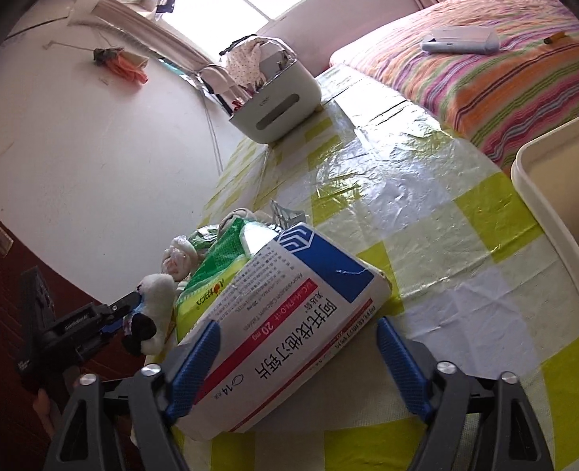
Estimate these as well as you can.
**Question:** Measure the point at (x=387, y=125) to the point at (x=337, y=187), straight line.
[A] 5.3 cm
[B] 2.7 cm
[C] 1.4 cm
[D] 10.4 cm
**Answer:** [D] 10.4 cm

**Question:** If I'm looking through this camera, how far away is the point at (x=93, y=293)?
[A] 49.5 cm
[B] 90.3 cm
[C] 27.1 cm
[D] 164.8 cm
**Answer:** [A] 49.5 cm

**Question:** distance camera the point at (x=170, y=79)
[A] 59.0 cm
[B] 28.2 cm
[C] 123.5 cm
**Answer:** [C] 123.5 cm

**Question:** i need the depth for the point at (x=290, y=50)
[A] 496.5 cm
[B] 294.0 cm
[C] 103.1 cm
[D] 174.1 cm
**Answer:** [D] 174.1 cm

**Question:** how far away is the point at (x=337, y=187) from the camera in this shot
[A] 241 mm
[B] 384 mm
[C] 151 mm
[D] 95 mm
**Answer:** [A] 241 mm

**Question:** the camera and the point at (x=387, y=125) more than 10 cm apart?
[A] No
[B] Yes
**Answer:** [B] Yes

